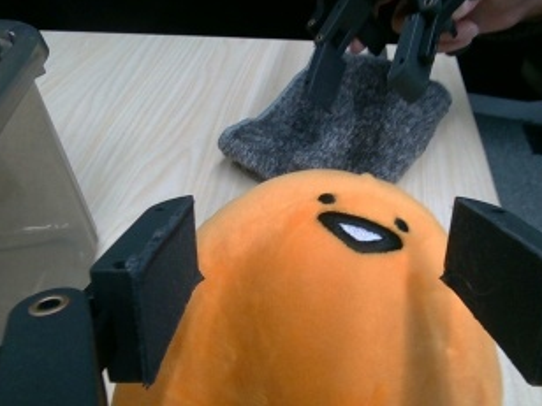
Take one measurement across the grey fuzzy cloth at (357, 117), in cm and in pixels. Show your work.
Real size ≈ 14.8 cm
Edges: (256, 116), (441, 119)
Size in pixels = sqrt((441 - 256)^2 + (119 - 116)^2) = 185 px
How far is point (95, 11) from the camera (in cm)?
100.6
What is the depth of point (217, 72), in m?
0.402
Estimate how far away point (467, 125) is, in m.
0.327
